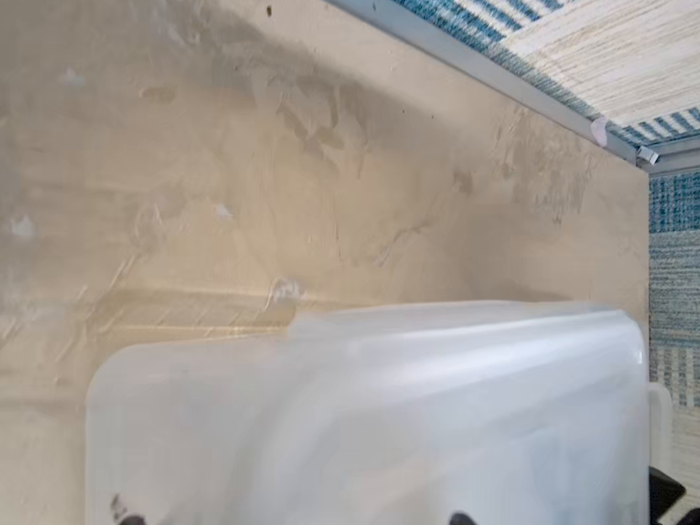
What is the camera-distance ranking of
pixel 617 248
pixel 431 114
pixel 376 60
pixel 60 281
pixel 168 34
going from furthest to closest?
1. pixel 617 248
2. pixel 431 114
3. pixel 376 60
4. pixel 168 34
5. pixel 60 281

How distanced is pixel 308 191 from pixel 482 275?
0.520 feet

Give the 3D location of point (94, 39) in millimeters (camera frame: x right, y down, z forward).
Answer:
(-95, -77, 159)

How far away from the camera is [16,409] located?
0.133 meters

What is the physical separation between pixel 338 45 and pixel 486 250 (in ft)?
0.551

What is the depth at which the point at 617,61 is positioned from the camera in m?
0.402

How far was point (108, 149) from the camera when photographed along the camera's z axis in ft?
0.519

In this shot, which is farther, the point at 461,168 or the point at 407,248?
the point at 461,168

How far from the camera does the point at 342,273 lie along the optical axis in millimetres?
234

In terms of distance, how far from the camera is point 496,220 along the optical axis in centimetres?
34.6

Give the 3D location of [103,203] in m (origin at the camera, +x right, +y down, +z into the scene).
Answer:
(-0.091, -0.021, 0.155)

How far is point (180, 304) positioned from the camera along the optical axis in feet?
0.565

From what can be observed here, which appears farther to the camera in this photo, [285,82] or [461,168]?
[461,168]

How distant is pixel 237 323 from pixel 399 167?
13.8 centimetres

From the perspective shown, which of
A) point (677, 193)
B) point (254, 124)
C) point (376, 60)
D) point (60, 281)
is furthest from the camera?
point (677, 193)

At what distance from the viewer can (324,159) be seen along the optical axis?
0.233m

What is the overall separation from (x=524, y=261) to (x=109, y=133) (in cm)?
31.0

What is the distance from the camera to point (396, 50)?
28.1 cm

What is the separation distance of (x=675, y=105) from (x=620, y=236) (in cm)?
12.9

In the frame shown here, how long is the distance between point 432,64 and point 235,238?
7.47 inches

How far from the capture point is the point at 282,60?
0.220 m

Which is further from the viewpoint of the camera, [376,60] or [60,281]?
[376,60]

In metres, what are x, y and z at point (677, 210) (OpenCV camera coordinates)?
(0.398, -0.058, 0.606)
